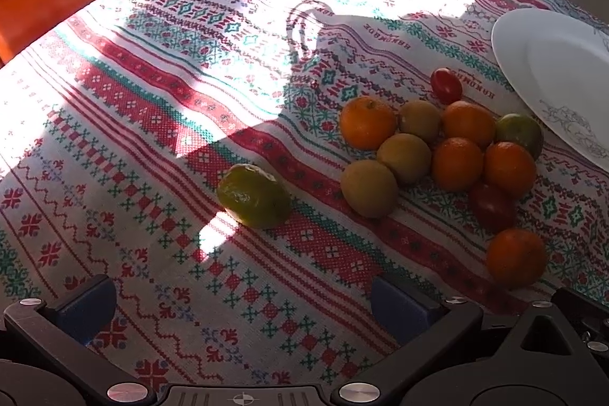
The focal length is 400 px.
(1) How wide is the separate green fruit located at (250, 195) from the gripper's point of view? Use inches.
Solution: 1.4
(2) Say which is more distant from the camera: the plate or the stray green fruit located at (515, 128).
Solution: plate
(3) From this vantage point, how far off is the separate green fruit located at (250, 195)? Use inches.
Solution: 7.0
(4) Taking depth into account, what's the distance between the plate located at (577, 78) and the separate green fruit located at (250, 195)? Use inches.
Solution: 11.2
